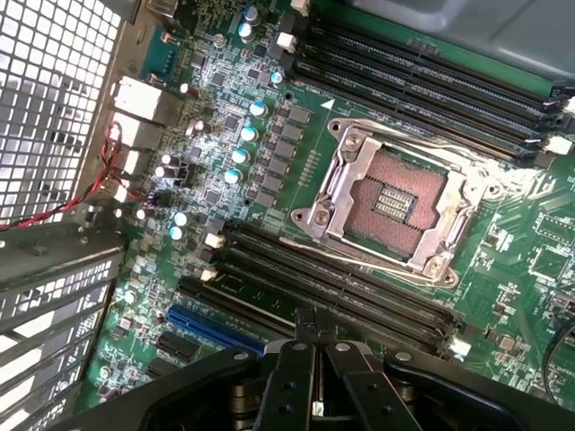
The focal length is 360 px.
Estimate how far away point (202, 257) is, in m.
0.201
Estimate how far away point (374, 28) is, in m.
0.191
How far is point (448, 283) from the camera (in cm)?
20.1
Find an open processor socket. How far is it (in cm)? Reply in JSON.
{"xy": [395, 202], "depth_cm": 19.9}
